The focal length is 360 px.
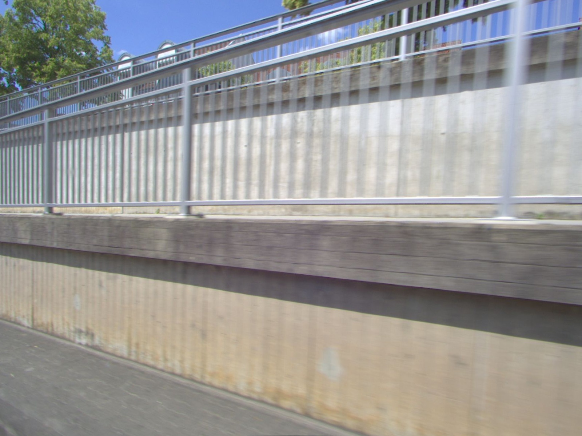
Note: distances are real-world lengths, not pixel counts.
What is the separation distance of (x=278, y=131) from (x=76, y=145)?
9.00 feet

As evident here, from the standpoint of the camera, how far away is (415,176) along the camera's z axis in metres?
5.52

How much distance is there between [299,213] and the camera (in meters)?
6.63

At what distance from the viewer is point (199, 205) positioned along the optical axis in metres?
3.00

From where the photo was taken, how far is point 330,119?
2.40m

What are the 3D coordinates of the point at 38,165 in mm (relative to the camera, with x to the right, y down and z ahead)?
(-3182, -632, 4515)

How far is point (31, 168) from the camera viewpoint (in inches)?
181

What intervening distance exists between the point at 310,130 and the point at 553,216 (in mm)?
3961

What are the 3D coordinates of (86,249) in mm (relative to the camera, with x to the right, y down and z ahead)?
(-2084, 303, 3636)

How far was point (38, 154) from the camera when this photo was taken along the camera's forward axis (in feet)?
14.8

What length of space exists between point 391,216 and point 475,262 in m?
4.01

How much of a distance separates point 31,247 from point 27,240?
0.25m

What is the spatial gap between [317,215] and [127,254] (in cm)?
373

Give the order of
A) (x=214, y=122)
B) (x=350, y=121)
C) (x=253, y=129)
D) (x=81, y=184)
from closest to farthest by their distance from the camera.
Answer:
(x=350, y=121)
(x=253, y=129)
(x=214, y=122)
(x=81, y=184)

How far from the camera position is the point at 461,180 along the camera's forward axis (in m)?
5.18

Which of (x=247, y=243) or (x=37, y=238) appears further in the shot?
(x=37, y=238)

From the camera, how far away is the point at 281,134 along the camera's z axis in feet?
8.57

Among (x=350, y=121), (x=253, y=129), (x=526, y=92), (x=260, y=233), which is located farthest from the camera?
(x=253, y=129)

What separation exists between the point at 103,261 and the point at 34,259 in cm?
150

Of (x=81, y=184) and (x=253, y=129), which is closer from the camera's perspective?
(x=253, y=129)

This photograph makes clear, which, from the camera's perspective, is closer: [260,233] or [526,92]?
[526,92]

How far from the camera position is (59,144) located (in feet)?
14.2

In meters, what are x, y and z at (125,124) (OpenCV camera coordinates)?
(-1.58, -0.87, 3.44)
